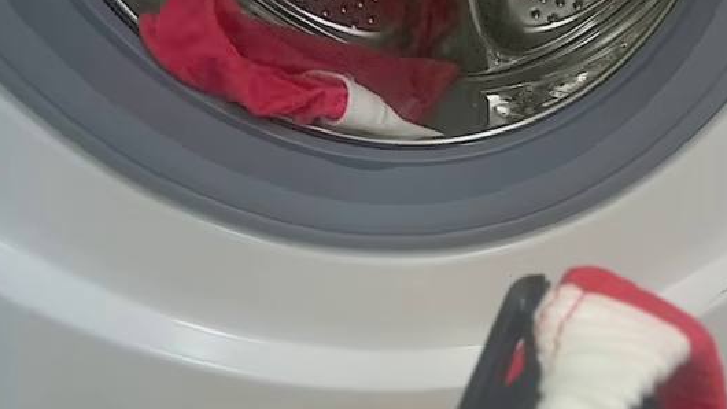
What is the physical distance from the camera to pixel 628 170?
26.3 centimetres

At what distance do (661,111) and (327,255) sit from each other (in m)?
0.160

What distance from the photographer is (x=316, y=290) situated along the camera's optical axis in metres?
0.328

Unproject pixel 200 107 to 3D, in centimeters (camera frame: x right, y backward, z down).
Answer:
(-6.8, -32.1, -4.2)

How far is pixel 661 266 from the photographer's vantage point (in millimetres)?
289

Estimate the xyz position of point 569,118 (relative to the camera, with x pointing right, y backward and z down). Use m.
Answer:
(0.091, -0.287, -0.037)

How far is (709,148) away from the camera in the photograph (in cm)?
25.2

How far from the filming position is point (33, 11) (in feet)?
0.902

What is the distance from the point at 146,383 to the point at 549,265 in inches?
7.79

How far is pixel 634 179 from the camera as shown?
266 mm

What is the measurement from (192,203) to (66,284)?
0.231 feet

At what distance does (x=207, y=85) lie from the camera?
0.331m

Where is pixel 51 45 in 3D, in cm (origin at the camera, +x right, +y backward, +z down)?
(-10.9, -27.7, -5.7)

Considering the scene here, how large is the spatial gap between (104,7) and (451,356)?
219 millimetres

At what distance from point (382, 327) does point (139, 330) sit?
0.107 m

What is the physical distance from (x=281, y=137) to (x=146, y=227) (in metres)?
0.067

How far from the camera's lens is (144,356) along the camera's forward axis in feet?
1.122

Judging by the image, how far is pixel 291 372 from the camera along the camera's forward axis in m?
0.346
